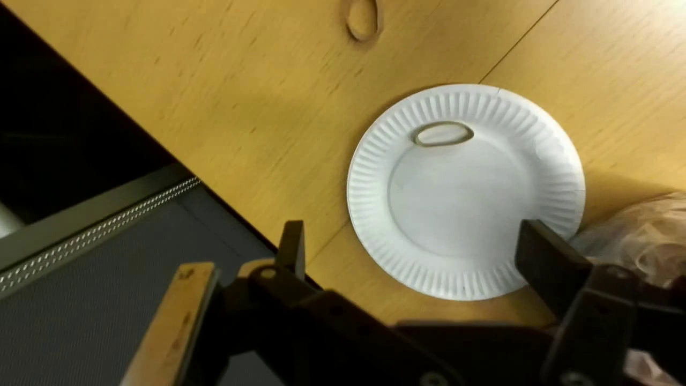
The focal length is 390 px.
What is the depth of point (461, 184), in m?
0.407
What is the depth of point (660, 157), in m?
0.343
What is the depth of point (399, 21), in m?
0.373
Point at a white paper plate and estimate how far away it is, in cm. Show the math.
Location: (461, 199)
Edges: (385, 271), (541, 108)
Span in pixels = √((541 − 385)² + (271 − 108)²) = 226 px
True span ≈ 23.3 cm
Distance = focal length × true span / span in pixels = 390 × 23.3 / 226 = 40.2 cm
